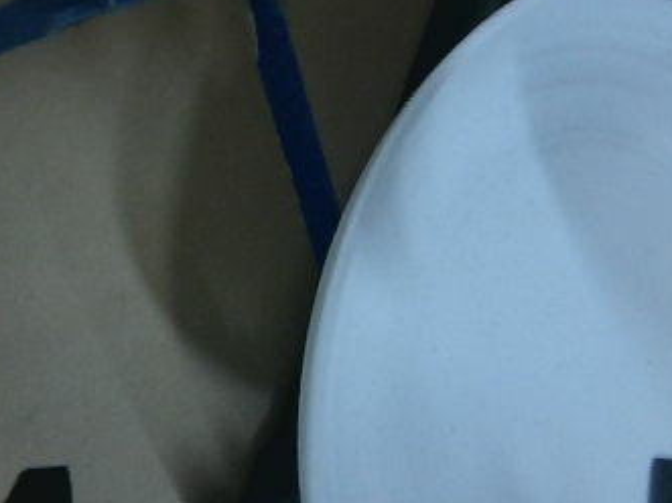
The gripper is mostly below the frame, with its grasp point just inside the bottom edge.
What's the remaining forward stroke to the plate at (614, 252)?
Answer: 94 mm
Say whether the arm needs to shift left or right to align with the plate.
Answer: right
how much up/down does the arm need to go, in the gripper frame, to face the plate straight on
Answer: up 20 mm
